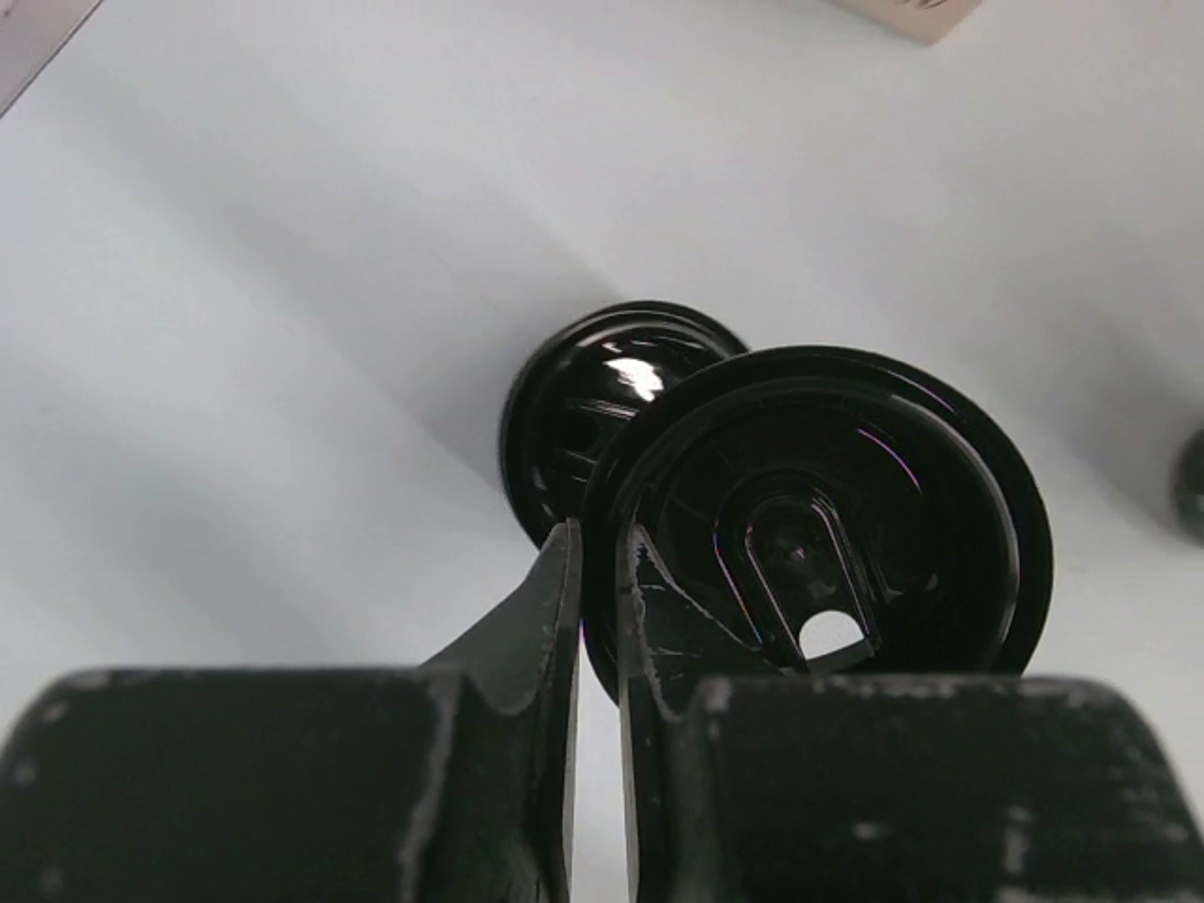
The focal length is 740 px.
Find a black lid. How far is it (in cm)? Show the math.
Pixel: (800, 484)
Edges: (584, 528), (1041, 502)
Apparent span = sqrt((1041 - 584)**2 + (528 - 502)**2) = 458 px
Real span ~ 8.6 cm
Distance from the camera = focal length * real span / apparent span = 740 * 8.6 / 458 = 13.9 cm
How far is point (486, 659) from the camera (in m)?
0.081
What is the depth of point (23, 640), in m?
0.286
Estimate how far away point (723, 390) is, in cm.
14.2
